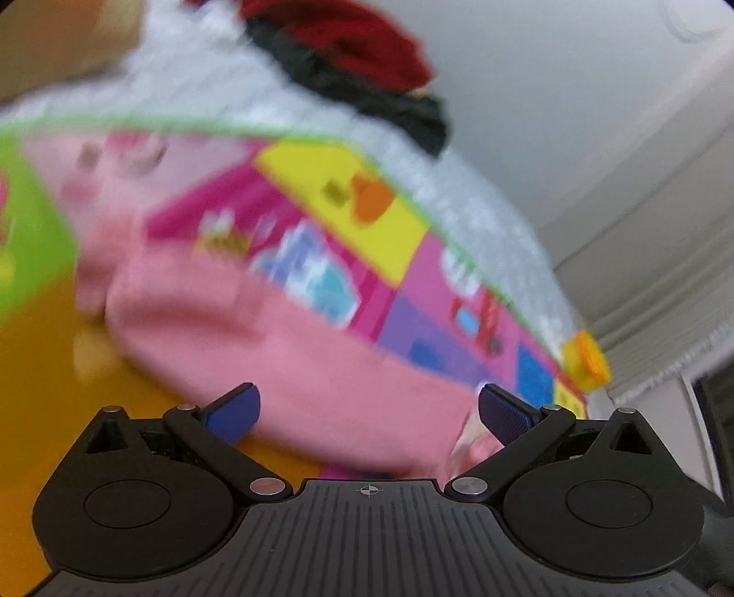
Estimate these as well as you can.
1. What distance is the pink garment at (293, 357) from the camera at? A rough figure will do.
21 cm.
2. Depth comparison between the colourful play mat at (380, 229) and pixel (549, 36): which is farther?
Pixel (549, 36).
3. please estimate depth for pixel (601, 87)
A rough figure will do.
79 cm.
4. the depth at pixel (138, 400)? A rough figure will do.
14 cm.
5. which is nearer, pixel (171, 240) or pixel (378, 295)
Pixel (171, 240).
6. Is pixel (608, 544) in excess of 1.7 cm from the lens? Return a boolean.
True
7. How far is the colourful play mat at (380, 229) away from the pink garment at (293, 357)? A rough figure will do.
21 cm.
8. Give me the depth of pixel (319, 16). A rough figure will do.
54 cm.
